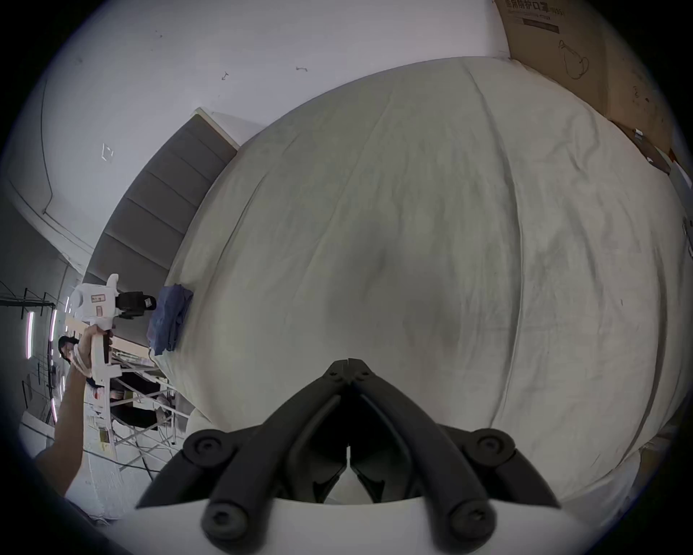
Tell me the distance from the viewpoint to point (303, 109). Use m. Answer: Looks like 0.659 metres.
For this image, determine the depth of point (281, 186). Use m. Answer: Estimated at 0.381 metres.
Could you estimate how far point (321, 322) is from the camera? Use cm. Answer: 20.9 centimetres, roughly.
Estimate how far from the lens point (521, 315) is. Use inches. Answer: 4.9 inches.
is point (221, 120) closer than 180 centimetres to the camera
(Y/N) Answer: Y
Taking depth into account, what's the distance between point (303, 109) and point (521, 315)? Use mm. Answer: Roughly 963 millimetres.
